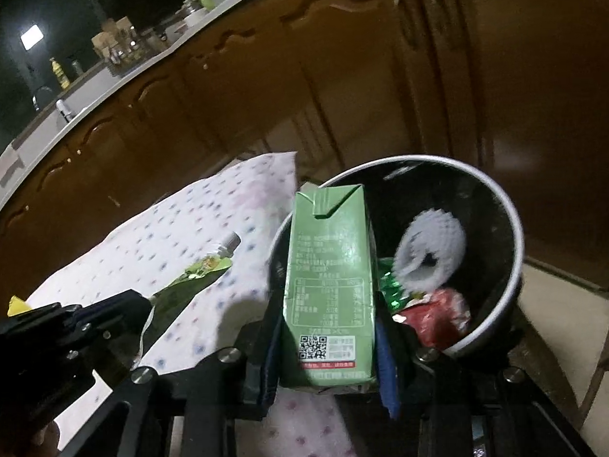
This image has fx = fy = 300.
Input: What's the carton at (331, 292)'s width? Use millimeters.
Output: ~35 millimeters
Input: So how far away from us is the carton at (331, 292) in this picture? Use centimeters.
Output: ~10.8 centimeters
